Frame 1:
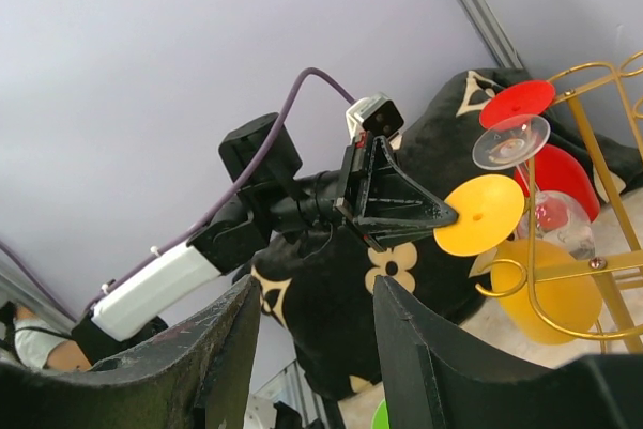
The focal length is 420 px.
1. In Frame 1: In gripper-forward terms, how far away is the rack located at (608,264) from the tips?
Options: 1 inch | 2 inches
2 inches
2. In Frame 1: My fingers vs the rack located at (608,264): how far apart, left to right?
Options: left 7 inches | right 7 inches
right 7 inches
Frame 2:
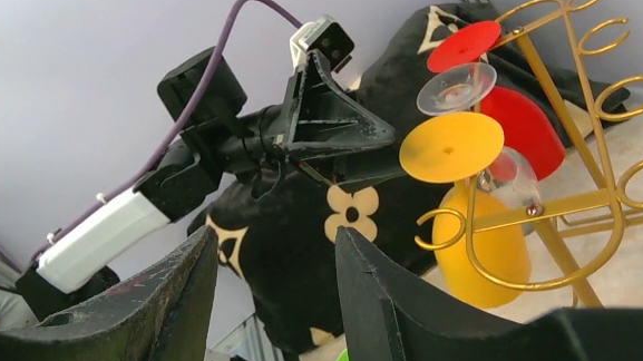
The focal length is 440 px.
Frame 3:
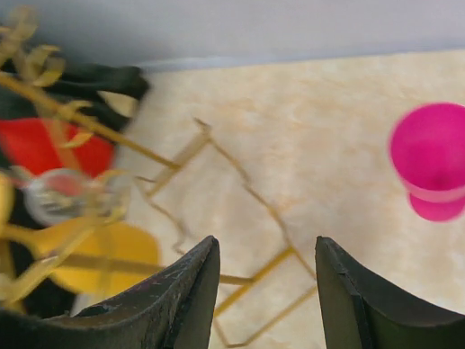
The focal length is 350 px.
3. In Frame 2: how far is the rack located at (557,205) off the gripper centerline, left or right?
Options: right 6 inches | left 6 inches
right 6 inches
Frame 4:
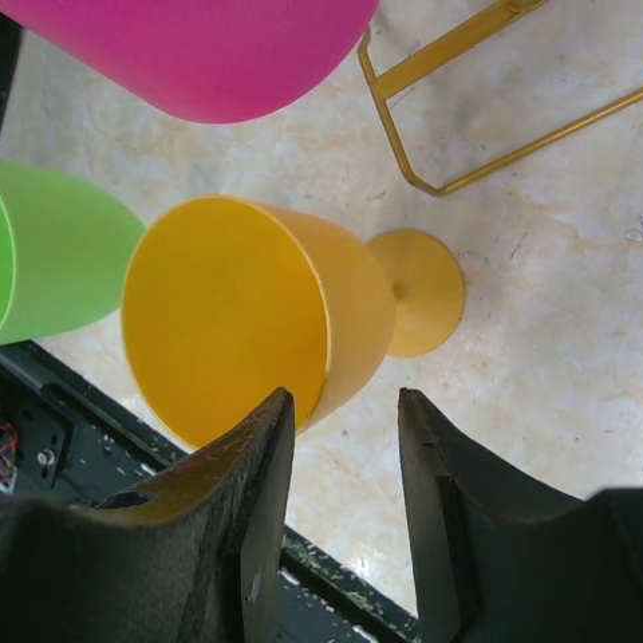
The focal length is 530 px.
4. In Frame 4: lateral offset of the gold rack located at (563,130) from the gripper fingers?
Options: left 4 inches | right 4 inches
right 4 inches
